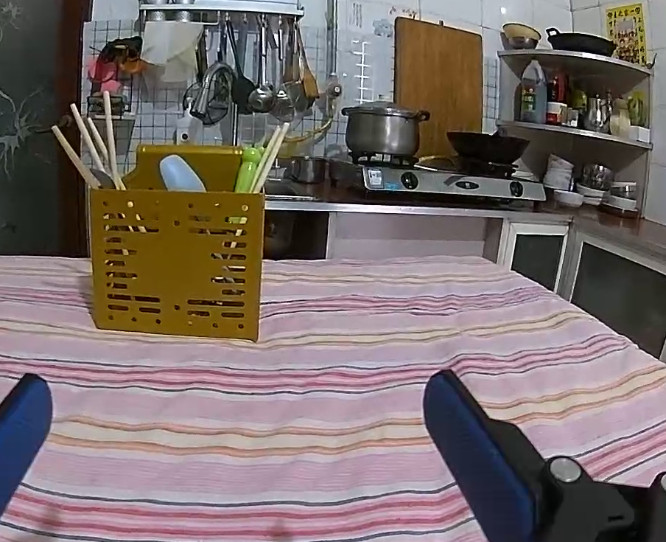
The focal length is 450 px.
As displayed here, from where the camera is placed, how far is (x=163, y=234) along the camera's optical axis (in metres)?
0.36

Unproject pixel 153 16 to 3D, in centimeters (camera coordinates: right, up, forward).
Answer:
(-59.5, 89.8, 132.1)

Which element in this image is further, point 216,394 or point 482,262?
point 482,262

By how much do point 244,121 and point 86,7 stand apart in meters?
0.77

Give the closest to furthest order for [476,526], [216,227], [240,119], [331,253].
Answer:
[476,526], [216,227], [331,253], [240,119]

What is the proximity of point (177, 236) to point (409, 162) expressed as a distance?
1.17 metres

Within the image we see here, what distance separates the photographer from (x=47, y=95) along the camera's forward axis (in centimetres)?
137.3

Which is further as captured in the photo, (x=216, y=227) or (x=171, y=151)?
(x=171, y=151)

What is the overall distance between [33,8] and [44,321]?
64.10 inches

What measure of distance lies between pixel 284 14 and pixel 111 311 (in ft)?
4.80

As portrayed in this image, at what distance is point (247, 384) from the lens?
318mm

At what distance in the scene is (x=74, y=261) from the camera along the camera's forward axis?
1.675 ft

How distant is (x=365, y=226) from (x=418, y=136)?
1.253ft

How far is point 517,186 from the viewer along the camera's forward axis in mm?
1439

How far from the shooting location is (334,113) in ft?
5.40

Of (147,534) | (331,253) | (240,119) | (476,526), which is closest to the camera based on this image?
(147,534)

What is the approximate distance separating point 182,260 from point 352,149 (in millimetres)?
1141

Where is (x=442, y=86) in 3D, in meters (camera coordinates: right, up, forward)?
(0.488, 0.752, 1.764)

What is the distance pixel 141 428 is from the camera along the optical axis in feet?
0.82

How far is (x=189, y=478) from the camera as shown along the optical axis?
0.717 feet

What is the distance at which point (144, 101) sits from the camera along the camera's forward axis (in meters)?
1.47

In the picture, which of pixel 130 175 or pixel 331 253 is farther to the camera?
pixel 331 253

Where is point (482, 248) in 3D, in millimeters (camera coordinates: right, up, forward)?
(505, 66, 1461)
